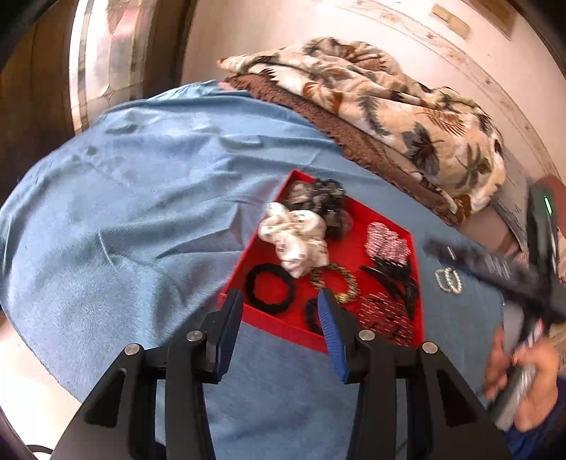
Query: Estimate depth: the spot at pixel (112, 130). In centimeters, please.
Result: 28.8 centimeters
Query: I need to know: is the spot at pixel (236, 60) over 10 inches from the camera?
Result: yes
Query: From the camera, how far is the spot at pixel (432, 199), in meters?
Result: 0.516 meters
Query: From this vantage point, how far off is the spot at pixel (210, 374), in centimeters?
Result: 6.2 centimeters
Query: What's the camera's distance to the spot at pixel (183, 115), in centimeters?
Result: 41.2 centimeters
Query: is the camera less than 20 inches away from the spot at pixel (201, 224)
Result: yes
